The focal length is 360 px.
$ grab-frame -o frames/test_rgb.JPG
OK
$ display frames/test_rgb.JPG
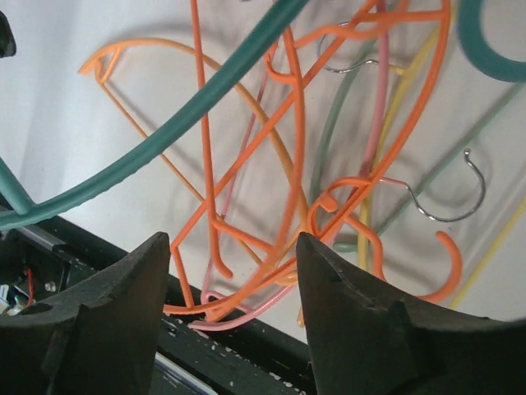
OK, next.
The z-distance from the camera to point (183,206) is 379 millimetres.
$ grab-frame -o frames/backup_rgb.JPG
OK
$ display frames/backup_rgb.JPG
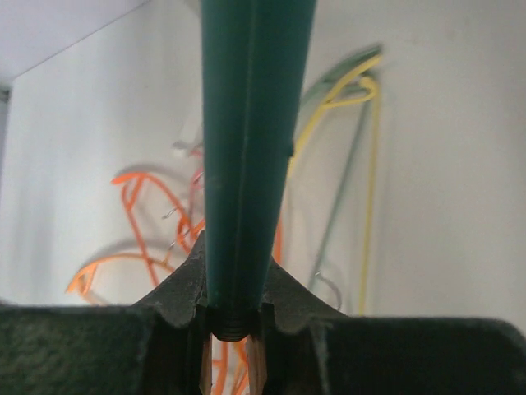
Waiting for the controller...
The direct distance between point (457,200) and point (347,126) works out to 140 millimetres.
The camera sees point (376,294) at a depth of 373 millimetres.
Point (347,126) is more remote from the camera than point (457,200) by 63 millimetres.
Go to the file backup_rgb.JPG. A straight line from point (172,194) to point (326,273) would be 251 millimetres long.
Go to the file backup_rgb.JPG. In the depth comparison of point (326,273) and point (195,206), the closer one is point (326,273).
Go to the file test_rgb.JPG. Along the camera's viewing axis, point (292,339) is 339 millimetres out.
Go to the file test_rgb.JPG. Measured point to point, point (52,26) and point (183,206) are 340 millimetres apart.
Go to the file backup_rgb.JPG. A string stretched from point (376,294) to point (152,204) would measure 339 millimetres.
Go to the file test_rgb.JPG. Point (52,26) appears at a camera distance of 474 millimetres.
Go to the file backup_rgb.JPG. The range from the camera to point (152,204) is 531 millimetres.
